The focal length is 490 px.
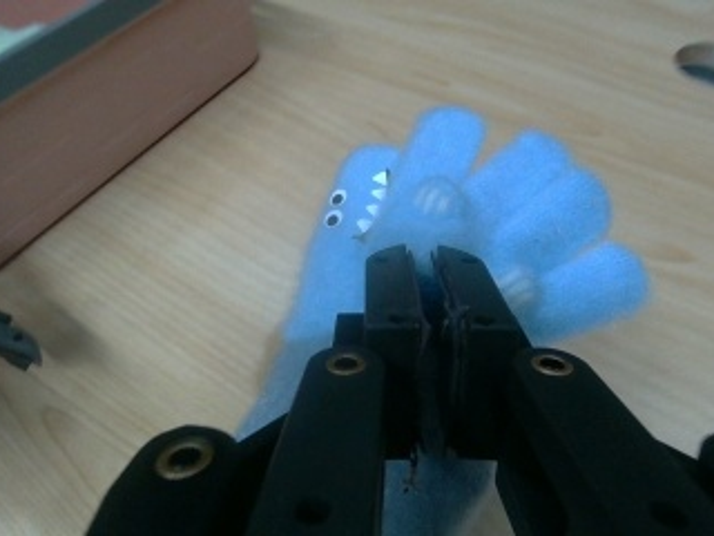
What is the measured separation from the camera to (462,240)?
9.9cm

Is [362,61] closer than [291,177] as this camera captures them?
No

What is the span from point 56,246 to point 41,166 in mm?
43

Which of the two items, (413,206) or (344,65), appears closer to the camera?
(413,206)

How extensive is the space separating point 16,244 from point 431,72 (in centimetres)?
26.6

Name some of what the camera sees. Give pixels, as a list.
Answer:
- blue glove [491,224]

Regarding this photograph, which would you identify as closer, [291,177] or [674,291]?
[674,291]

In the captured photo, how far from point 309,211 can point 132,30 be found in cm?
12.8

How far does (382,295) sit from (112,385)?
0.599 ft

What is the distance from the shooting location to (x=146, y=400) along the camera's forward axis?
213 mm

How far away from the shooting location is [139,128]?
286 millimetres

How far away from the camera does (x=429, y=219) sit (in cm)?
9.9

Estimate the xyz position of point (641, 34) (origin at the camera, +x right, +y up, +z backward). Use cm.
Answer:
(20.0, 16.4, -33.2)

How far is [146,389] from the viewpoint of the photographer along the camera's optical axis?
8.48 inches

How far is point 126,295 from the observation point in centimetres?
24.4

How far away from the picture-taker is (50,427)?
20.9cm

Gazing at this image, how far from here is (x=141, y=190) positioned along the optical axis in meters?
0.283

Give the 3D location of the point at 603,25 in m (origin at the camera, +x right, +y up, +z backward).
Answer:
(0.178, 0.174, -0.341)
